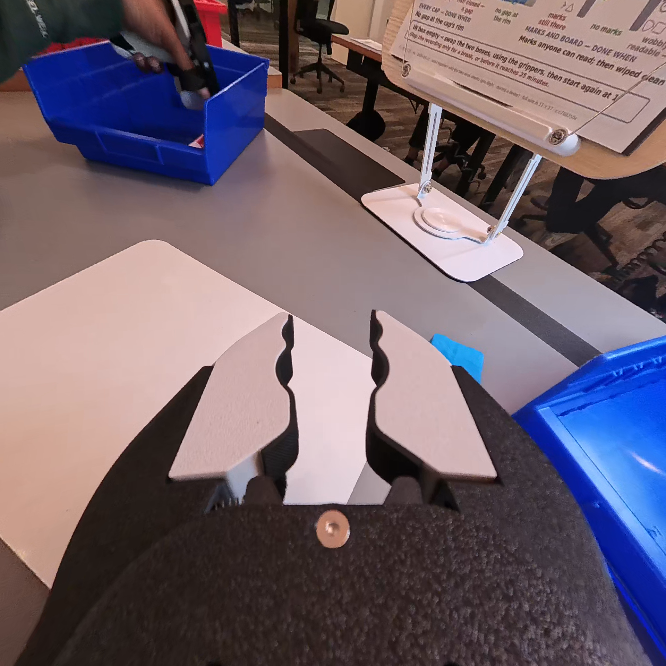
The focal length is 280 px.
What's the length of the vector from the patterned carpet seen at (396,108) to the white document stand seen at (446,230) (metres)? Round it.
Around 4.05m, point to point.
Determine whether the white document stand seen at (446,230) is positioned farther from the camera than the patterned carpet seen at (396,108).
no
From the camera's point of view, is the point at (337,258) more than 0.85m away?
no
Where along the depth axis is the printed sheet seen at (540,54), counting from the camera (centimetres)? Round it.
Its depth is about 25cm.
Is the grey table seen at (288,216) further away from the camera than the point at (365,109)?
no
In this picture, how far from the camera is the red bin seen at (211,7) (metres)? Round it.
Depth: 0.62m.
